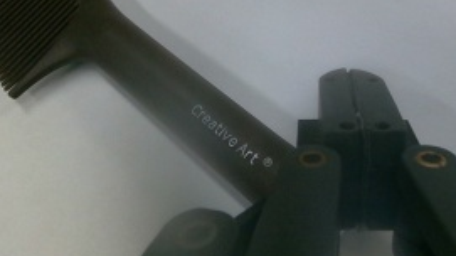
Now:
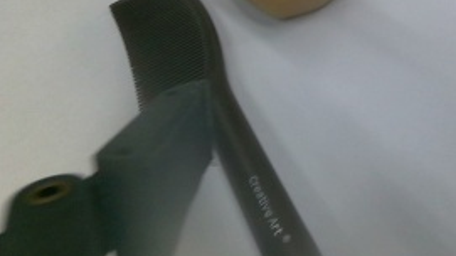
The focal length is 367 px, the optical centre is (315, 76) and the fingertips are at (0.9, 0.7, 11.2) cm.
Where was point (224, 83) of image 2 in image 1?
[115, 13]
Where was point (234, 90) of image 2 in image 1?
[132, 18]
